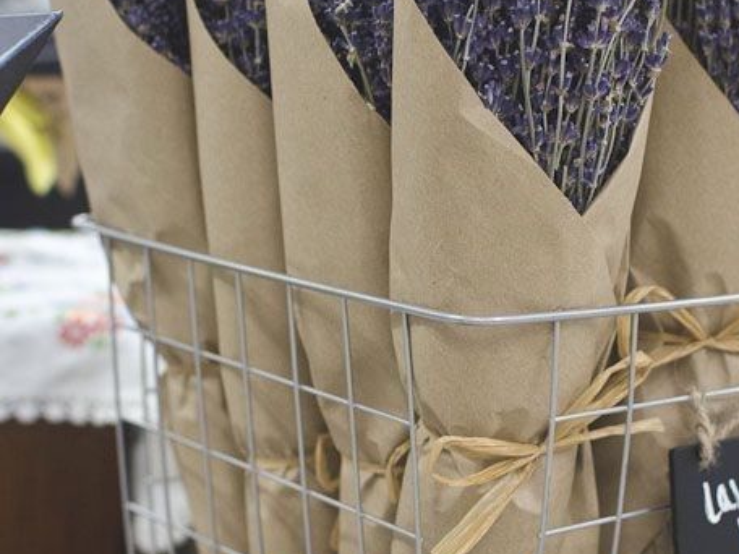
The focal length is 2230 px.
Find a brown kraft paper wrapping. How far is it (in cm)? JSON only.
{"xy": [496, 394], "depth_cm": 89.2}
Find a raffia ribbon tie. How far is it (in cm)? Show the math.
Pixel: (529, 455)
Edge pixels: (433, 548), (652, 365)
Size in the image = sqrt((652 - 433)^2 + (548 - 365)^2) = 285 px
Real size: about 11.5 cm
Distance = focal length * real size / size in the image = 2230 * 11.5 / 285 = 90.0 cm
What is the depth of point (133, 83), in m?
1.02
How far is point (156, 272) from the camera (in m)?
1.06
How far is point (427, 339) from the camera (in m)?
0.90
